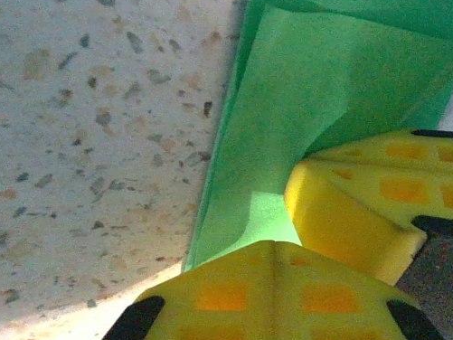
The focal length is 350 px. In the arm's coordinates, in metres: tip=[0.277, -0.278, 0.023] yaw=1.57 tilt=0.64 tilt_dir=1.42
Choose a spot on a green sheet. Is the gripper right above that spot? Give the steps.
Green sheet: pixel (330, 78)
Going straight down, the gripper lands at: (251, 234)
Gap right in the image ≈ 0.023 m
Gap up in the image ≈ 0.043 m
Image right, in the arm's axes = (cos(yaw), sin(yaw)) = (cos(1.57), sin(1.57)) = (0.001, 1.000)
Image up, in the arm's axes = (-sin(yaw), cos(yaw)) = (-1.000, 0.001)
Move = gap right × image right + gap up × image up = 0.023 × (0.001, 1.000) + 0.043 × (-1.000, 0.001) = (-0.043, 0.023) m
Target = tip + move = (0.277, -0.278) + (-0.043, 0.023) = (0.234, -0.255) m
Distance to move = √((-0.043)² + 0.023²) = 0.049 m
Lined up (within 0.02 m)? 0.049 ≥ 0.02, so no
